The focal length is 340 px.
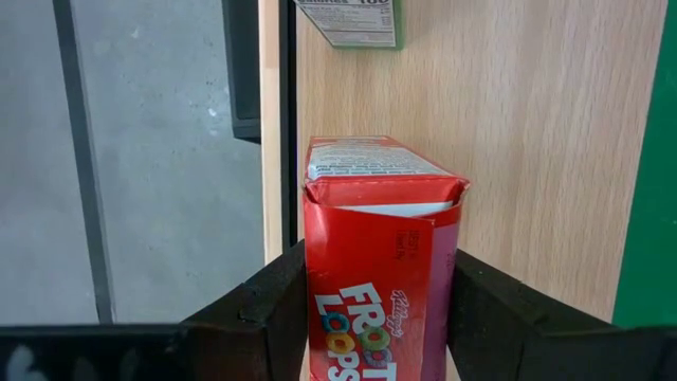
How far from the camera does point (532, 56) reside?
0.184 m

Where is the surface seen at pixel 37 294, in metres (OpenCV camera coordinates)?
(-1.256, 0.417, 1.401)

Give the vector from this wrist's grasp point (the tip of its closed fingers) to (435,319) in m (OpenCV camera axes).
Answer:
(0.012, 0.011, -0.028)

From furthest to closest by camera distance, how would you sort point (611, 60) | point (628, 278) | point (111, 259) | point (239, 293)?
point (111, 259)
point (628, 278)
point (611, 60)
point (239, 293)

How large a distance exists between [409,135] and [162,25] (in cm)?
119.5

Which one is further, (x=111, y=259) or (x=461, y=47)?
(x=111, y=259)

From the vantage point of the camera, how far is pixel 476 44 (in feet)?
0.617

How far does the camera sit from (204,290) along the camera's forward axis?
1262 mm

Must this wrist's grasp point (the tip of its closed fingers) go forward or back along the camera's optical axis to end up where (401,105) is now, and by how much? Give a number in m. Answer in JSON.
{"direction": "forward", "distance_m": 0.091}

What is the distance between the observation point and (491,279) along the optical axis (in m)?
0.076

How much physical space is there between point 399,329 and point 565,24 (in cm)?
18.8

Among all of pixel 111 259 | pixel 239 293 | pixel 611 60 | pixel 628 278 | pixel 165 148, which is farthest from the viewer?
pixel 111 259

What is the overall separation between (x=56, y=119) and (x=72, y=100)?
103 mm

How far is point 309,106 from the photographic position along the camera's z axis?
211 millimetres

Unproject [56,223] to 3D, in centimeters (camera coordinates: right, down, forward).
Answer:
(-110.6, 11.7, 131.6)

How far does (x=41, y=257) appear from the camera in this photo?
1.361 metres

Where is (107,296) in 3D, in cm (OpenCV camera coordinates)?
(-92.8, 40.9, 134.5)

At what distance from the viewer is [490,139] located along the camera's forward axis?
19.6 centimetres

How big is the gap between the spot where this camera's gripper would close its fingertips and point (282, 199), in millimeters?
147

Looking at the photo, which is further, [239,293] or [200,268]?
[200,268]

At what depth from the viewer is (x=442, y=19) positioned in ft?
0.619

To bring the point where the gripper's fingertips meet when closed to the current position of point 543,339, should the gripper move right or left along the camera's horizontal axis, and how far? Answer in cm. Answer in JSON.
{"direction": "right", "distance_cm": 2.2}

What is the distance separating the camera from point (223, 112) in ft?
3.654

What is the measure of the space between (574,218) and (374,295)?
0.567 ft

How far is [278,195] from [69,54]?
137.0 cm

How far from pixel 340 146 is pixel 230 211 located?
111.5cm

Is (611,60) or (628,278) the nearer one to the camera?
(611,60)
